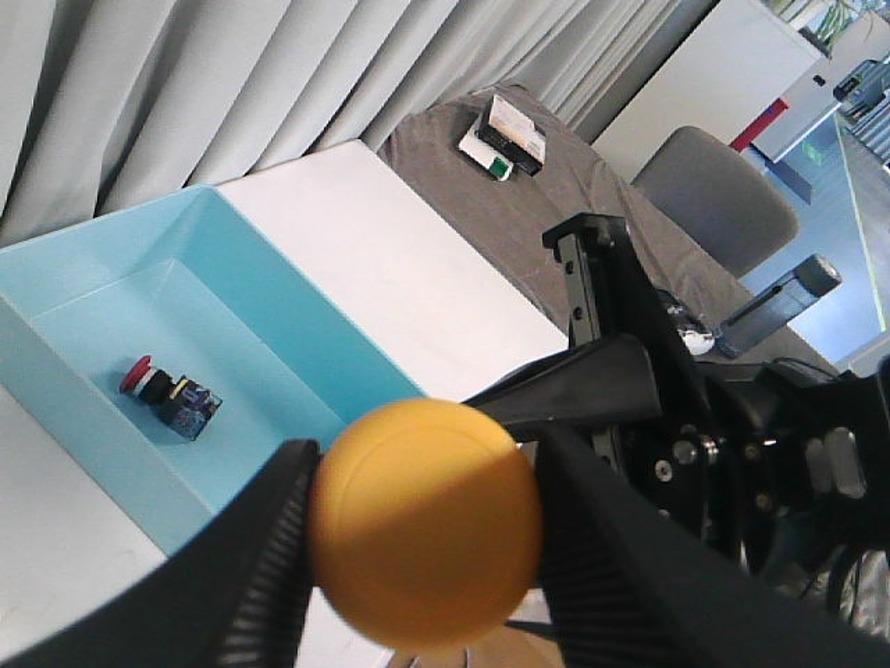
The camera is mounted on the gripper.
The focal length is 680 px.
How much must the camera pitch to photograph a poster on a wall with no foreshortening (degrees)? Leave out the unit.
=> 38
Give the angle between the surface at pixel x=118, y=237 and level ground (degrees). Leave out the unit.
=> 88
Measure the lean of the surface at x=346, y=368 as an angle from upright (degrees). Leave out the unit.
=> 3
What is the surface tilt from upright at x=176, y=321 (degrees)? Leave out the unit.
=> 88
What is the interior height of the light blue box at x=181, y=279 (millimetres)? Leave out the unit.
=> 99
